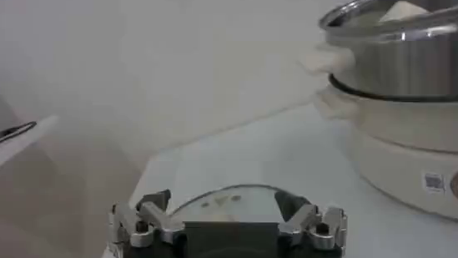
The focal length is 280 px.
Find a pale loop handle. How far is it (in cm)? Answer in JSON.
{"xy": [335, 107], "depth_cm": 32.3}
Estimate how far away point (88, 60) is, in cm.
66.7
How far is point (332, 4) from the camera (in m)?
0.58
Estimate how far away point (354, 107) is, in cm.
30.6
